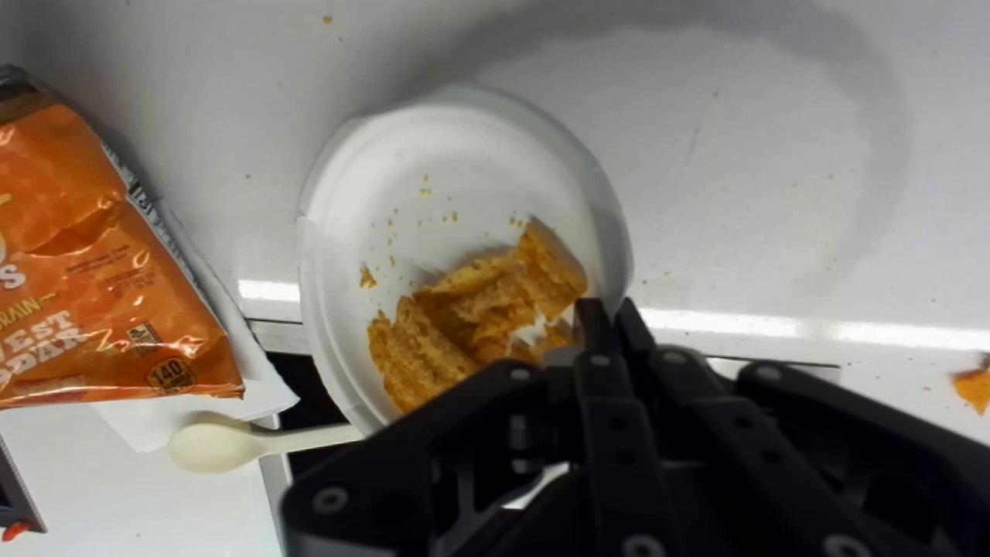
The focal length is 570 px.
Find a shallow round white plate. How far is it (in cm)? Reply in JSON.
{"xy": [472, 167], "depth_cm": 17.9}
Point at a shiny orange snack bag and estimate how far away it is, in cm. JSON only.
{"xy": [107, 285], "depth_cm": 24.4}
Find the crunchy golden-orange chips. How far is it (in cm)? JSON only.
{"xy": [479, 309], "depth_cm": 18.6}
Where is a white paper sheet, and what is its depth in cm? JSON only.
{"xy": [263, 394], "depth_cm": 30.3}
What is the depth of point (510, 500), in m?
0.118
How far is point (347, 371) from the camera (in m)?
0.203
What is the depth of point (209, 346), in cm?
28.1
